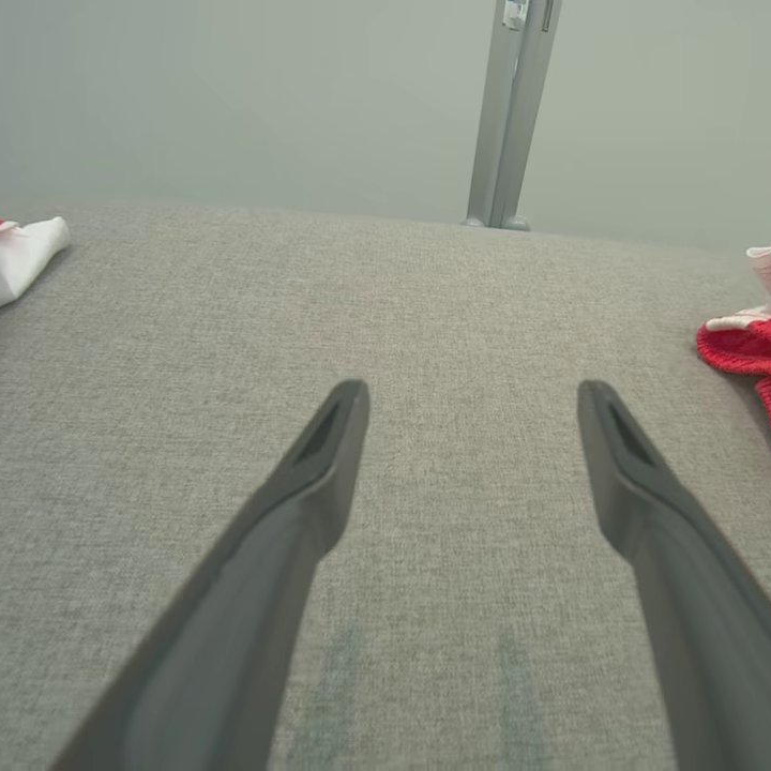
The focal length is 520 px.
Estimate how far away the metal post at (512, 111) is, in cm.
65.0
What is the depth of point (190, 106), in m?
0.60
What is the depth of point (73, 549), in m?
0.16
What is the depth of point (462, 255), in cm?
34.2
